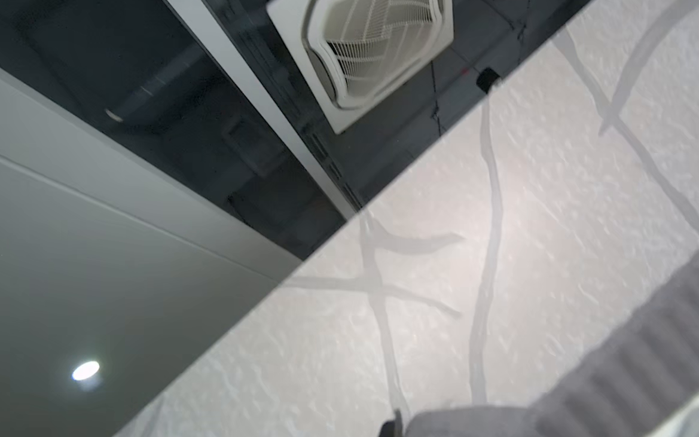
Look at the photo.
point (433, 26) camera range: 226.4 cm
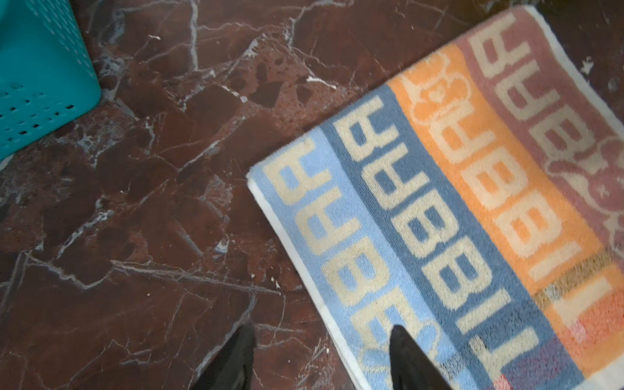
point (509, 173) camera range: 19.4 cm
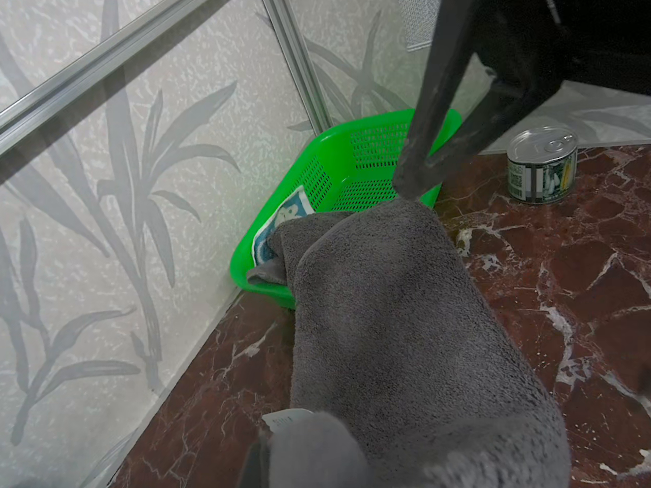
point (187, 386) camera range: 50.7 cm
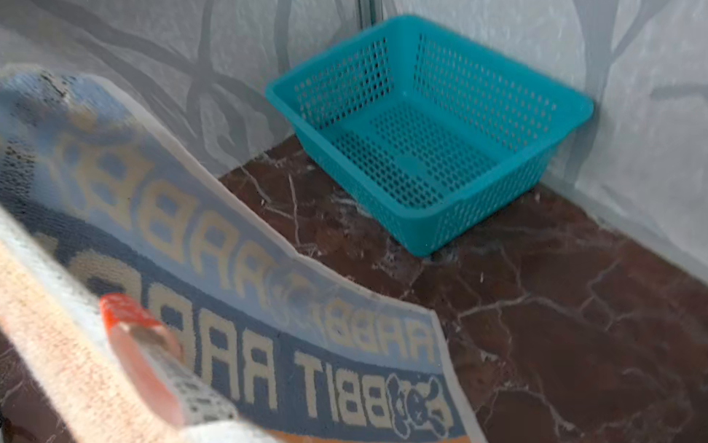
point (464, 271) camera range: 59.1 cm
